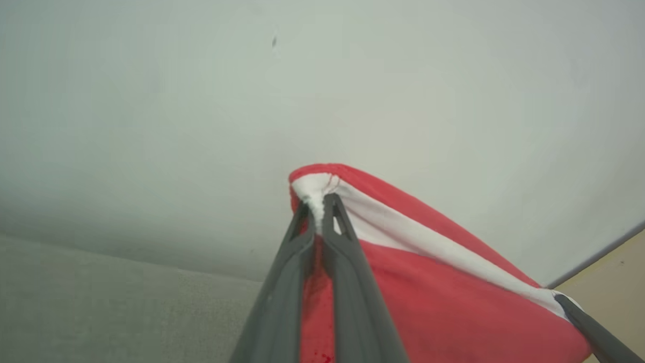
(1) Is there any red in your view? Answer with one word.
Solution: Yes
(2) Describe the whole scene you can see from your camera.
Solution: Dark gripper fingers reach up from the bottom of the view and meet at a piece of red fabric with a white stripe. The fabric stretches away to the lower right, where another dark tip meets its far corner. Behind it is a plain, pale surface with a greyer area at the lower left and a tan area at the right edge.
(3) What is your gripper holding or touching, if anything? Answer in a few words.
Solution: A red and white cloth.
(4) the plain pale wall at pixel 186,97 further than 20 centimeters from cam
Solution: Yes
